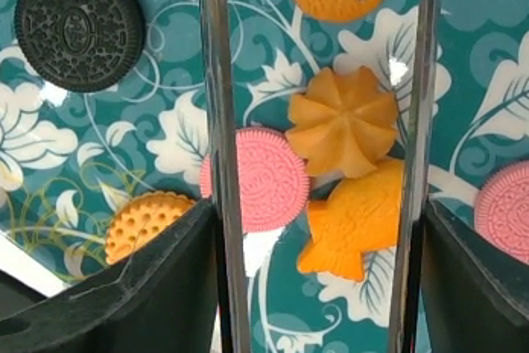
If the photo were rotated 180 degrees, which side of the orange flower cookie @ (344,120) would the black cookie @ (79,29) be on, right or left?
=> right
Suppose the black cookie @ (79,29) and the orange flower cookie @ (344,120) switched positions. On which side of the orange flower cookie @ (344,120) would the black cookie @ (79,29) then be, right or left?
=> right
